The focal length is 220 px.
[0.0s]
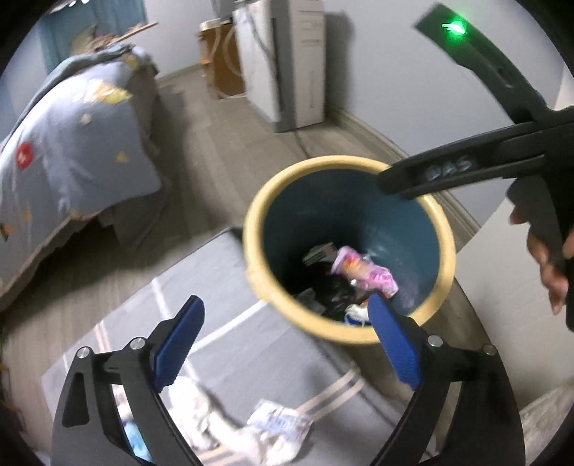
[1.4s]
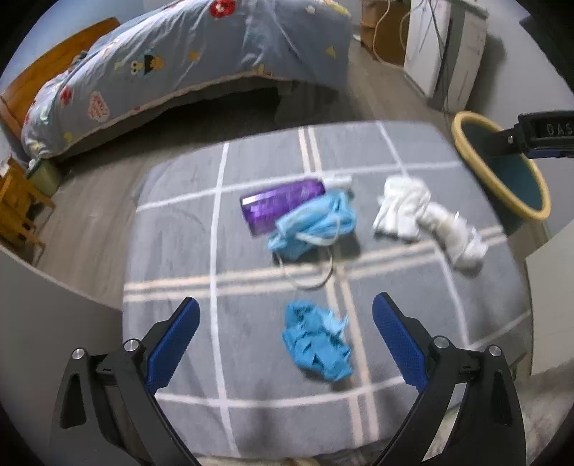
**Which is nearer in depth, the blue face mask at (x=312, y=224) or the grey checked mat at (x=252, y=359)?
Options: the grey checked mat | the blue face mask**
the grey checked mat

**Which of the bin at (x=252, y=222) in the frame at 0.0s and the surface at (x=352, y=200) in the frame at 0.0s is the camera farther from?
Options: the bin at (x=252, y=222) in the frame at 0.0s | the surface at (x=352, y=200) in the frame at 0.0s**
the surface at (x=352, y=200) in the frame at 0.0s

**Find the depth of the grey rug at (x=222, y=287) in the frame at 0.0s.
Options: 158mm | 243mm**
243mm

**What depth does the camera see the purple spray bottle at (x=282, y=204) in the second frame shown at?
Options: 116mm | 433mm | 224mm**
224mm

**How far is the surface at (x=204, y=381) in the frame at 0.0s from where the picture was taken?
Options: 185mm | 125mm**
185mm

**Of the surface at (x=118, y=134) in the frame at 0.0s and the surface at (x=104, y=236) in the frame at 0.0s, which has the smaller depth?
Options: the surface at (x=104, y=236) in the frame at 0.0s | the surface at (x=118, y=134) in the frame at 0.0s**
the surface at (x=118, y=134) in the frame at 0.0s

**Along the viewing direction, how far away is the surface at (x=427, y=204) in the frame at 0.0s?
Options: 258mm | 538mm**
258mm

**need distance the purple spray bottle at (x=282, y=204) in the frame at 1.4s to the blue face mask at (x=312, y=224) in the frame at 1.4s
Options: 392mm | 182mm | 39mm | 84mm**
39mm

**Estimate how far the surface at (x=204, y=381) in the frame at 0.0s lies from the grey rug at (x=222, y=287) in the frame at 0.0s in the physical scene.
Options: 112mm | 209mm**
112mm

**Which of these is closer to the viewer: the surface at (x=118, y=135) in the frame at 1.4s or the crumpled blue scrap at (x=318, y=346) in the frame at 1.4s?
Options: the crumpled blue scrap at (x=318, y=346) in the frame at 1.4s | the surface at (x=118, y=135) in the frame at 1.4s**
the crumpled blue scrap at (x=318, y=346) in the frame at 1.4s

